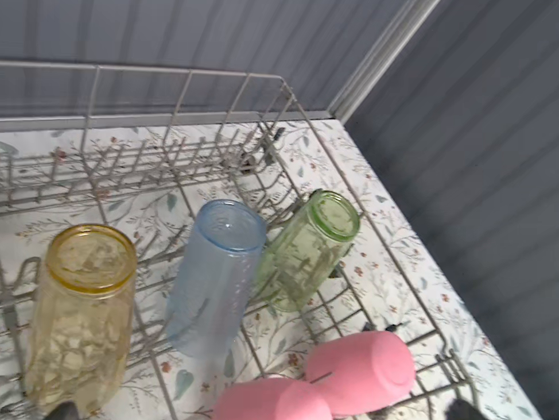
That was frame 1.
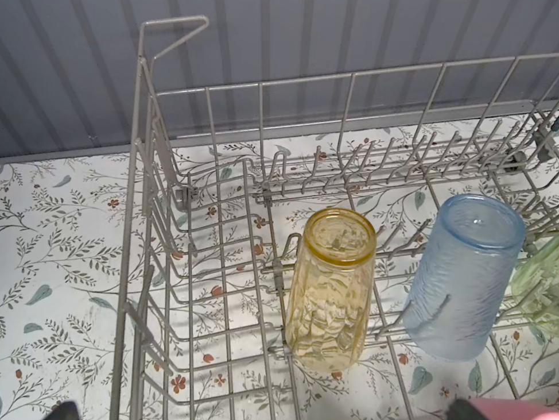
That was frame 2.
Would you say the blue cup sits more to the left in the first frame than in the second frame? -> yes
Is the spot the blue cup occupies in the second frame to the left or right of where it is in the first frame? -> right
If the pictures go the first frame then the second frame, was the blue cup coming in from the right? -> no
